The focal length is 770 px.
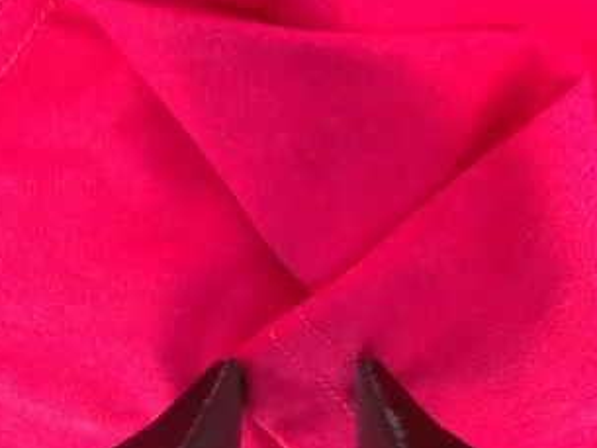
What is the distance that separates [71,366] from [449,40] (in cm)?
9.3

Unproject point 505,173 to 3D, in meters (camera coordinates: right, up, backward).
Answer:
(0.037, 0.009, -0.137)

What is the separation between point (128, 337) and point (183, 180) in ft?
0.105

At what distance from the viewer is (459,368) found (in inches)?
5.68

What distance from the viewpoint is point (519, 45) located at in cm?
13.6

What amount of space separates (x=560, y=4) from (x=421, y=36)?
0.078ft

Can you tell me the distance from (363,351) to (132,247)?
0.157 ft

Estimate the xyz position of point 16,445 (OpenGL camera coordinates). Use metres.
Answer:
(-0.057, -0.044, -0.151)

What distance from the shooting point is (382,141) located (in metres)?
0.139

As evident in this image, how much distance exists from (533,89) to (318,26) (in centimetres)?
3.9

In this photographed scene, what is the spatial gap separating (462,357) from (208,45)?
0.239ft

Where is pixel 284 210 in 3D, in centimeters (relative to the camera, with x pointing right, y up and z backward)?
(-0.2, 0.2, -14.2)

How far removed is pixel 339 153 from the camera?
0.140 meters

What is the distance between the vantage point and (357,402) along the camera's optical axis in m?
0.138

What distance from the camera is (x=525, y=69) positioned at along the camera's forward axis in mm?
136

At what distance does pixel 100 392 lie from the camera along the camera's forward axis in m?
0.148

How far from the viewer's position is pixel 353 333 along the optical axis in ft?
0.475

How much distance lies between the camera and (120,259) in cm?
14.4
